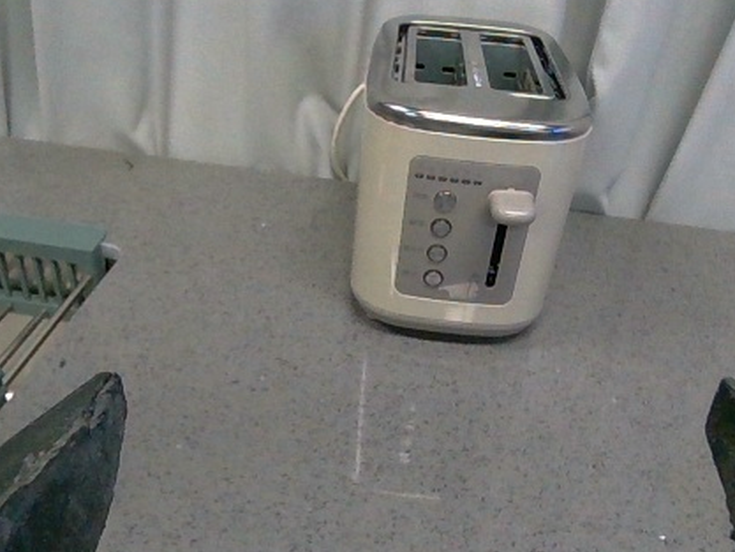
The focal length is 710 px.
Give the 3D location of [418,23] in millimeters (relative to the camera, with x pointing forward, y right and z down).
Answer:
(604, 44, -217)

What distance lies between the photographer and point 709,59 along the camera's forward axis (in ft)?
2.07

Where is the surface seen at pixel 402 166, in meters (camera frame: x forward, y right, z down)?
(0.454, 0.022, -0.070)

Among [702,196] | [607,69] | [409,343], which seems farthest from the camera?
[702,196]

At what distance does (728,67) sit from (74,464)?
0.66 m

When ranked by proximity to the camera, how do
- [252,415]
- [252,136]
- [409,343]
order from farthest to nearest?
1. [252,136]
2. [409,343]
3. [252,415]

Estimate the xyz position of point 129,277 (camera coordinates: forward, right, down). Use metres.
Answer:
(0.588, -0.201, 0.001)

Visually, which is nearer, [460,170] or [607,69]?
[460,170]

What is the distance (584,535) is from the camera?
40.7cm

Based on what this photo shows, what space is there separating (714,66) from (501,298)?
0.31m

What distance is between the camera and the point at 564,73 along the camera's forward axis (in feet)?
1.71

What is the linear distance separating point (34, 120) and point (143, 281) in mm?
345

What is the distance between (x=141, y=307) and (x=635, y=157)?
1.587ft

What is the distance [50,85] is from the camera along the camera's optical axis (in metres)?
0.75

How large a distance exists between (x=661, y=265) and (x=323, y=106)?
371mm

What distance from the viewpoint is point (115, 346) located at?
0.51 metres

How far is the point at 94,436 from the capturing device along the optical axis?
87 mm

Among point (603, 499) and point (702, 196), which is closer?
point (603, 499)

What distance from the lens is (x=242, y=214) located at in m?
0.69

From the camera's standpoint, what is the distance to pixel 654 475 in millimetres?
449

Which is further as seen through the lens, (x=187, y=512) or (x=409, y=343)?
(x=409, y=343)

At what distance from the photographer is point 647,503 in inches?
16.92

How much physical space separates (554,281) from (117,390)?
56.6cm
